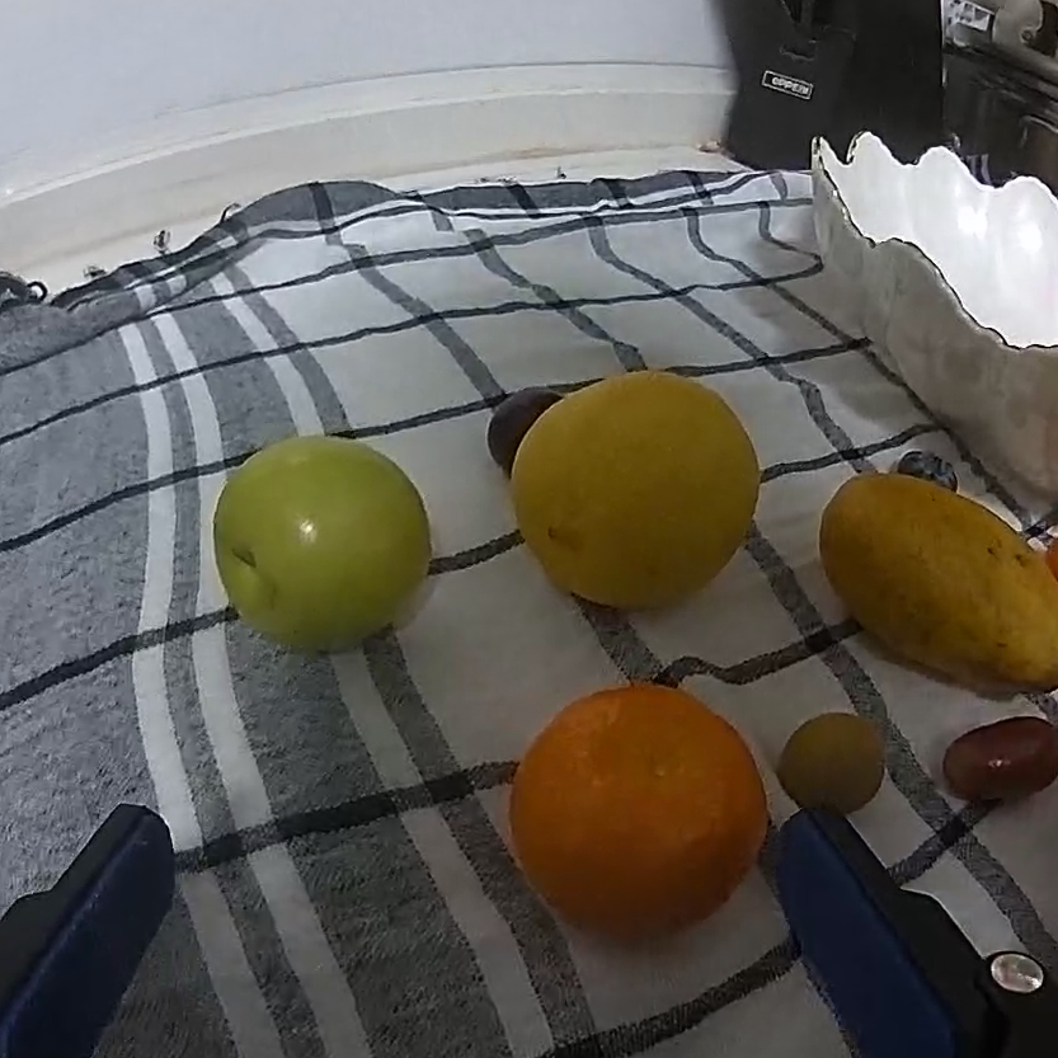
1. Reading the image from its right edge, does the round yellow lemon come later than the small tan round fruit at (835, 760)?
Yes.
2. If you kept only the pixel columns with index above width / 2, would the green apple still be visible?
No.
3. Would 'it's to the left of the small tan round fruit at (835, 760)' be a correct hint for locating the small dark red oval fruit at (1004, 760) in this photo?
No.
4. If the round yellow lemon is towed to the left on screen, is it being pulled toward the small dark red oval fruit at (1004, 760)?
No.
